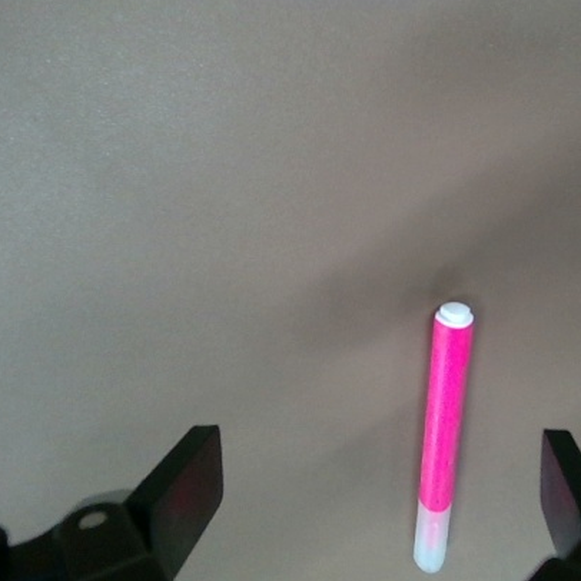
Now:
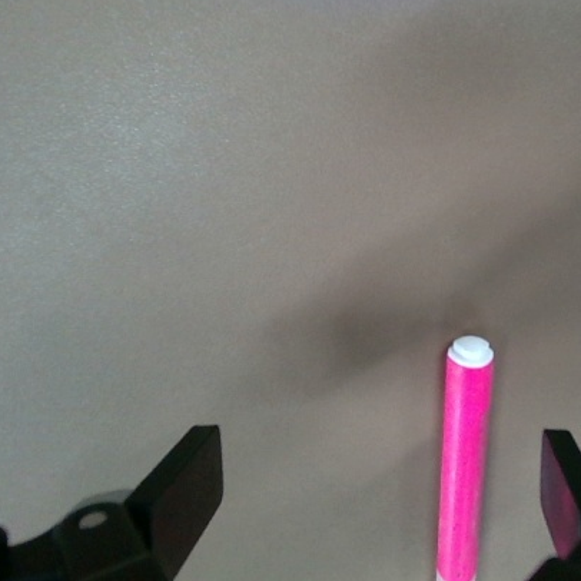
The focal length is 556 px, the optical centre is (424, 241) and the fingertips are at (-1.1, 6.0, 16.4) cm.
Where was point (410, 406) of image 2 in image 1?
[401, 361]
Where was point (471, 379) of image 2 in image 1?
[455, 338]
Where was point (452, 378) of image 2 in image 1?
[438, 337]
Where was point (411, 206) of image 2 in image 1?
[411, 190]
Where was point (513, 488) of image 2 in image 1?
[487, 431]
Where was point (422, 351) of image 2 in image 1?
[412, 315]
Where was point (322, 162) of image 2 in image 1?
[336, 151]
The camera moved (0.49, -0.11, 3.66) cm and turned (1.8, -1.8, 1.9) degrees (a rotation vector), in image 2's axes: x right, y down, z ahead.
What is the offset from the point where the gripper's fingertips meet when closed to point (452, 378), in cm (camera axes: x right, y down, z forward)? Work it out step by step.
In image 1: (438, 337)
Lens distortion: small
Without the rotation = (438, 337) rotated by (-1.8, 1.8, -1.9) degrees = (459, 354)
Shift in y = 354 - 378 = -24 px
Pixels from centre = 354 - 241 = 113 px
Depth = (focal length × move down - pixels from centre × move ahead) / shift = (556 × (-0.11) - 113 × 3.66) / (-24) = (-61.16 - 413.58) / (-24) = -474.74 / (-24) = 19.8 cm
Right of the camera = (x - centre x) × depth / focal length = (452 - 424) × 19.8 / 556 = 1.0 cm
Down from the camera = (y - centre y) × depth / focal length = (378 - 241) × 19.8 / 556 = 4.9 cm
Offset = (right, down, depth) - fingertips = (1.0, 4.9, 19.8) - (-1.1, 6.0, 16.4) = (2.1, -1.1, 3.4) cm
Between the fingers? no
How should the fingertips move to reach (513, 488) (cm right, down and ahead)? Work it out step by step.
In image 1: (487, 431)
Lens distortion: small
Without the rotation = (487, 431) rotated by (-1.8, 1.8, -1.9) degrees = (512, 449)
Shift in y = 449 - 488 = -39 px
Pixels from centre = 449 - 241 = 208 px
Depth = (focal length × move down - pixels from centre × move ahead) / shift = (556 × (-0.11) - 208 × 3.66) / (-39) = (-61.16 - 761.28) / (-39) = -822.44 / (-39) = 21.1 cm
Right of the camera = (x - centre x) × depth / focal length = (513 - 424) × 21.1 / 556 = 3.4 cm
Down from the camera = (y - centre y) × depth / focal length = (488 - 241) × 21.1 / 556 = 9.4 cm
Offset = (right, down, depth) - fingertips = (3.4, 9.4, 21.1) - (-1.1, 6.0, 16.4) = (4.5, 3.4, 4.7) cm
Between the fingers? no
